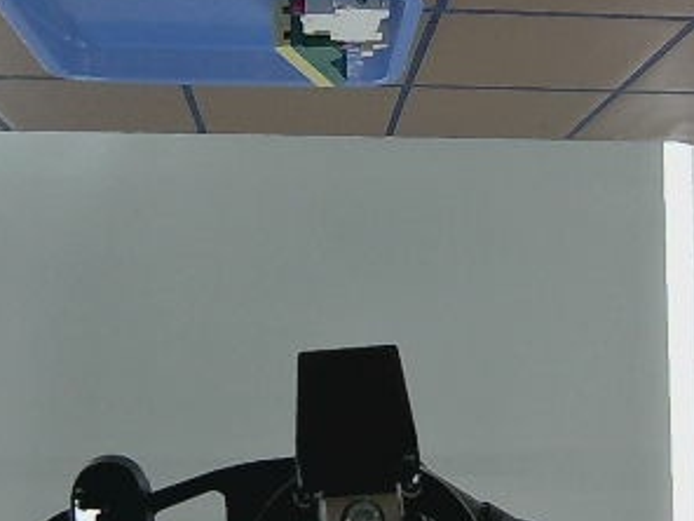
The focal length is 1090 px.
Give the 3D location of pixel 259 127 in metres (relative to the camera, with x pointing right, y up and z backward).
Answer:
(-0.109, 0.165, -1.380)

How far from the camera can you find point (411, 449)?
26.4cm

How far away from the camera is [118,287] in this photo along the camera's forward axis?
2.40 m

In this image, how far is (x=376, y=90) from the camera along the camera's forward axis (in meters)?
1.21

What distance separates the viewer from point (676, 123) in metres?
1.36

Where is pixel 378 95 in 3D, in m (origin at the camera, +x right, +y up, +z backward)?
(0.036, 0.185, -1.237)

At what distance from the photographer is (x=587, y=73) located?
115.5 cm

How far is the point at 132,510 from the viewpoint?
0.34 meters

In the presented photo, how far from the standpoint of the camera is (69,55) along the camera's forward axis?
1.02m

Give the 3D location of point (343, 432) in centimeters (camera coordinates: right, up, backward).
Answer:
(-0.1, -4.2, -26.6)

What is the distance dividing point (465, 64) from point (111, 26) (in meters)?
0.35

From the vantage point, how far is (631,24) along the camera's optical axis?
1004mm

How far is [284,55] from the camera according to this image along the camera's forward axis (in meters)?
0.95
